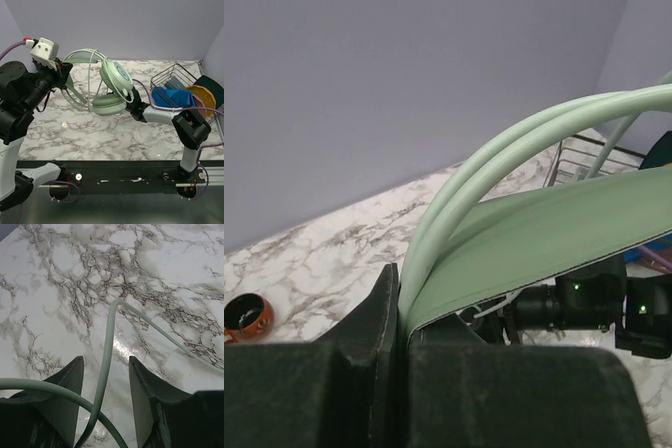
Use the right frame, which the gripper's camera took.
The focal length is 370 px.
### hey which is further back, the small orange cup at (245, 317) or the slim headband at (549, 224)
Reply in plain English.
Of the small orange cup at (245, 317) and the slim headband at (549, 224), the one farther from the camera is the small orange cup.

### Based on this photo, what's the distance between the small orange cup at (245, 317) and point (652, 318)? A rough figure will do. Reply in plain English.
Measured in 3D, the distance from the small orange cup at (245, 317) to point (652, 318) is 64 centimetres.

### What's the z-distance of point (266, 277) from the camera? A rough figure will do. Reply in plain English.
In camera coordinates, point (266, 277) has a depth of 72 centimetres.

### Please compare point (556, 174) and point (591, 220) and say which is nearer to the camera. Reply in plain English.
Of point (556, 174) and point (591, 220), the camera is closer to point (591, 220).

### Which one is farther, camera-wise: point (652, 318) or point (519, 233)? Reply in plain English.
Between point (519, 233) and point (652, 318), the one that lies farther from the camera is point (652, 318).

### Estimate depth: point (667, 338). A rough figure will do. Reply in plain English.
The distance from the camera to point (667, 338) is 39 centimetres.

